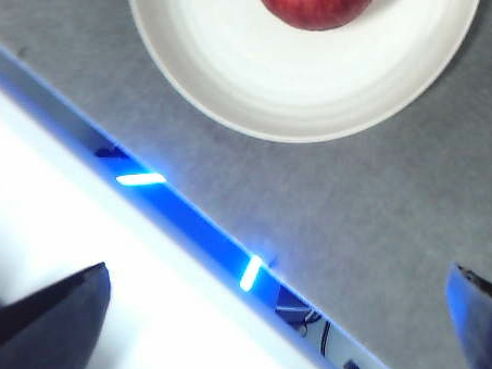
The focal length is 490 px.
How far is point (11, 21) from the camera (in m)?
0.326
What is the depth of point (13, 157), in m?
0.339
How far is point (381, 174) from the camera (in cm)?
30.9
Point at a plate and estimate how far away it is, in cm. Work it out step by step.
Position in the image: (277, 81)
Edges: (139, 32), (466, 32)
Size in the image = 466 − 139 = 327 px
Real size ≈ 18.6 cm
Depth = focal length × real size / size in the image = 490 × 18.6 / 327 = 27.9 cm
